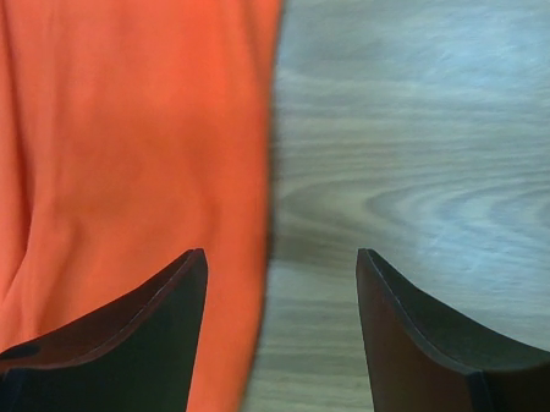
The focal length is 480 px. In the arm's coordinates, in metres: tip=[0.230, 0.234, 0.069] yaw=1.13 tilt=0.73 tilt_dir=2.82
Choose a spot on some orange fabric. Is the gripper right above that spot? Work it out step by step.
Orange fabric: pixel (91, 42)
Where the gripper would land: (298, 225)
Gap right in the picture ≈ -0.084 m
Gap up in the picture ≈ 0.077 m
Picture right, in the arm's axes = (cos(yaw), sin(yaw)) = (cos(1.13), sin(1.13)) = (0.427, 0.904)
Picture up, in the arm's axes = (-sin(yaw), cos(yaw)) = (-0.904, 0.427)
Move = gap right · picture right + gap up · picture up = -0.084 · (0.427, 0.904) + 0.077 · (-0.904, 0.427) = (-0.105, -0.043) m
Goal = tip + move = (0.230, 0.234) + (-0.105, -0.043) = (0.125, 0.191) m
Length of the move = √((-0.105)² + (-0.043)²) = 0.113 m
Lined up (within 0.02 m)? 0.113 ≥ 0.02, so no
